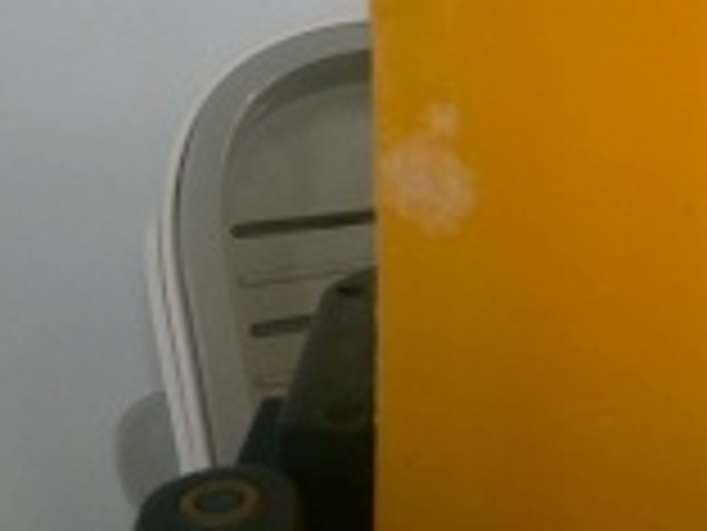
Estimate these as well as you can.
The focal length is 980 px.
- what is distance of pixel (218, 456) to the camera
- 5.5 in.
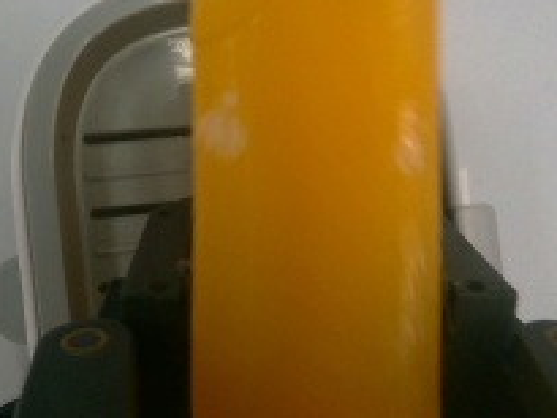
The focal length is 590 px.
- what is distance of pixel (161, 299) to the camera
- 3.1 in.
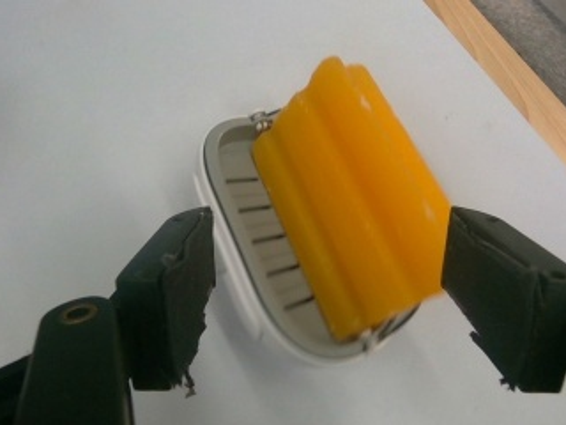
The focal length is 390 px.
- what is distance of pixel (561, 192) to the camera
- 9.7 in.
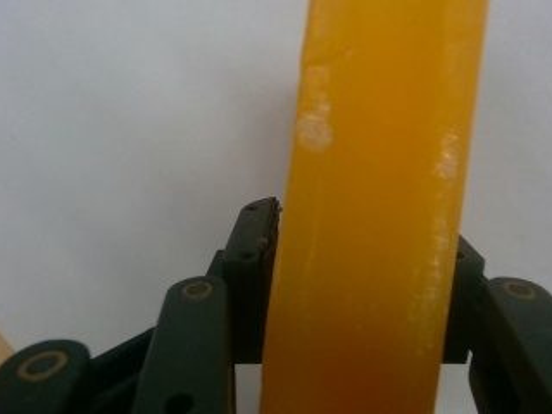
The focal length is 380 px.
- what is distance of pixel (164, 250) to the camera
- 5.1 in.
